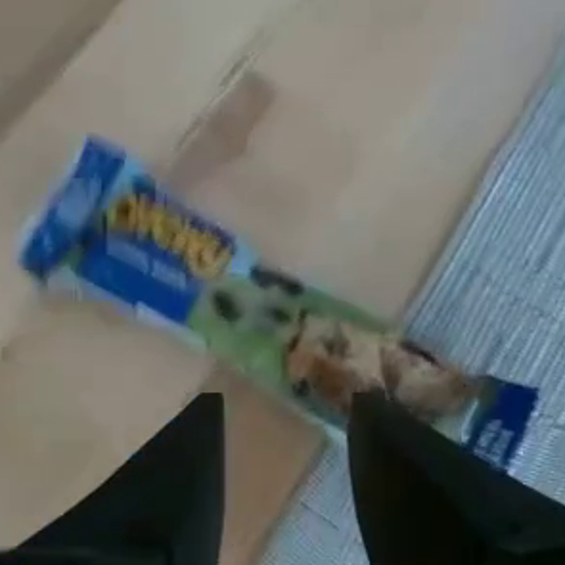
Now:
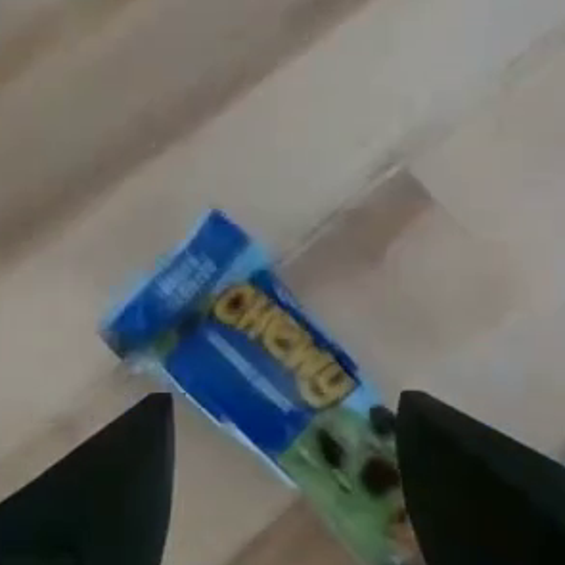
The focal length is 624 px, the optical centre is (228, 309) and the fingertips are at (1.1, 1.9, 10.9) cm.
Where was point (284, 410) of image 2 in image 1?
[181, 286]
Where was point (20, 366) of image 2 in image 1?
out of view
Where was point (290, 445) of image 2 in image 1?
[191, 310]
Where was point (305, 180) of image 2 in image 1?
[167, 95]
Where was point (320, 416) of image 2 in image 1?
[211, 283]
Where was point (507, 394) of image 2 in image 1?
[363, 238]
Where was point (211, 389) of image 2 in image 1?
[122, 284]
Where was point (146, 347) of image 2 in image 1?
[59, 263]
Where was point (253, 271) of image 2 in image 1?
[134, 181]
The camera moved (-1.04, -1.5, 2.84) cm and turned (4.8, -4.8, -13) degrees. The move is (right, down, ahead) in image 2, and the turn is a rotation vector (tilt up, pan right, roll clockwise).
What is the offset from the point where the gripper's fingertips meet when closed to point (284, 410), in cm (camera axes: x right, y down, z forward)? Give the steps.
Match in image 1: (181, 286)
Lens distortion: small
Without the rotation = (181, 286) rotated by (-4.8, 4.8, 13) degrees = (233, 334)
Disparity in y = 334 − 410 = -76 px
Pixels from centre = 334 − 309 = 25 px
Depth = (focal length × move down − pixels from centre × move ahead) / disparity = (624 × (-1.5) − 25 × 2.84) / (-76) = (-936 − 71) / (-76) = -1007 / (-76) = 13.2 cm
Right of the camera = (x − centre x) × depth / focal length = (284 − 228) × 13.2 / 624 = 1.2 cm
Down from the camera = (y − centre y) × depth / focal length = (410 − 309) × 13.2 / 624 = 2.1 cm
From the fingertips = (right, down, depth) − fingertips = (1.2, 2.1, 13.2) − (1.1, 1.9, 10.9) = (0.1, 0.2, 2.3) cm
Is that point where the fingertips would close? no
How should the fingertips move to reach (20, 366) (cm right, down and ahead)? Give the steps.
Match in image 1: out of view, so can't triangulate
Estimated depth ≈ 15.5 cm
Right of the camera = (x − centre x) × depth / focal length = (20 − 228) × 15.5 / 624 = -5.2 cm
Down from the camera = (y − centre y) × depth / focal length = (366 − 309) × 15.5 / 624 = 1.4 cm
From the fingertips = (right, down, depth) − fingertips = (-5.2, 1.4, 15.5) − (1.1, 1.9, 10.9) = (-6.3, -0.5, 4.6) cm
Is that point where the fingertips would close? no
